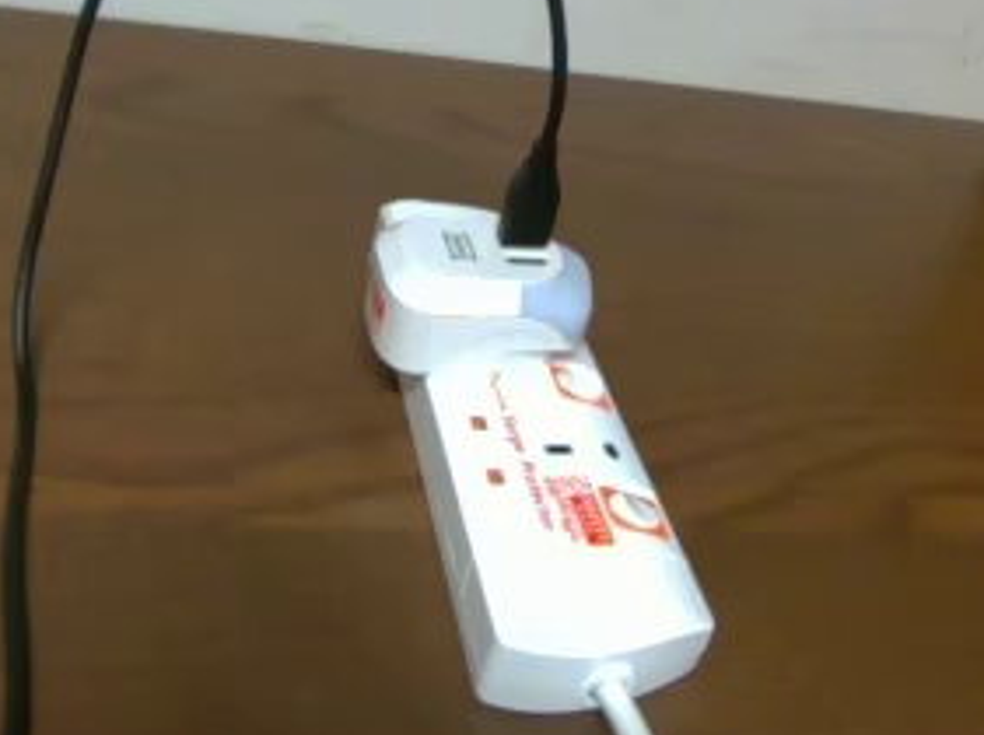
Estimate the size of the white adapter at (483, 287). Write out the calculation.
True size ≈ 6.8 cm
Edge pixels: (369, 287), (590, 287)
Size in the image = 590 − 369 = 221 px
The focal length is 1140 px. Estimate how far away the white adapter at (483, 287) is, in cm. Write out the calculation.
Distance from the camera = focal length × true size ÷ size in the image = 1140 × 6.8 ÷ 221 = 35.1 cm
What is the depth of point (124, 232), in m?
0.431
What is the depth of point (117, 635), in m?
0.280
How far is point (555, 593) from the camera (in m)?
0.283
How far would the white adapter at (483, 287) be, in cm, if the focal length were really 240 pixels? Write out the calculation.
Distance from the camera = focal length × true size ÷ size in the image = 240 × 6.8 ÷ 221 = 7.4 cm
